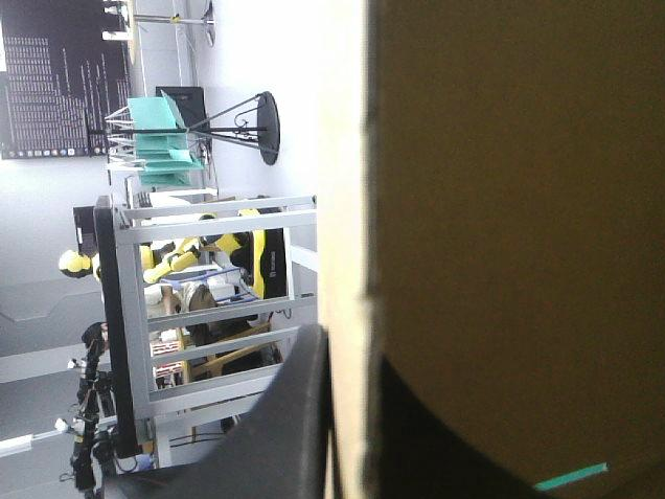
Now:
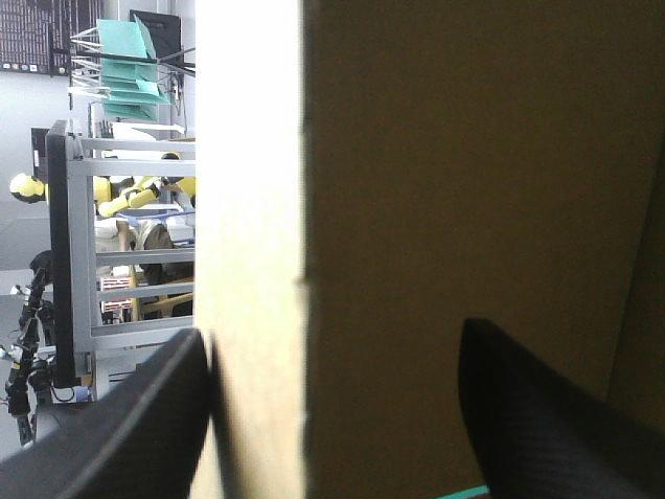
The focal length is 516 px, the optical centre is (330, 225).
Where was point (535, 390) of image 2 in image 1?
on the gripper
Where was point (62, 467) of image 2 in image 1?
on the gripper
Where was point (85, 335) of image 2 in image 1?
[143, 401]
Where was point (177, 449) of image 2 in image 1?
on the gripper
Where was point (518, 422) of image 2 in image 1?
on the gripper
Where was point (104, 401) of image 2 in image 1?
on the gripper
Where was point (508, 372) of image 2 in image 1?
on the gripper
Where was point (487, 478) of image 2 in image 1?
on the gripper
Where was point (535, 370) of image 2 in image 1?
on the gripper
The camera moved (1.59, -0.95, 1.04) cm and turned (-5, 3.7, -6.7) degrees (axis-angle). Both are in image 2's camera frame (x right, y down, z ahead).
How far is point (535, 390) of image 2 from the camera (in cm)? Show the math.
Same point in image 1: it moves with the camera, so can't triangulate
Depth: about 8.5 cm
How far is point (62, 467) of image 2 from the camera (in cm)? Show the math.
Same point in image 1: it moves with the camera, so can't triangulate
Depth: about 6.6 cm
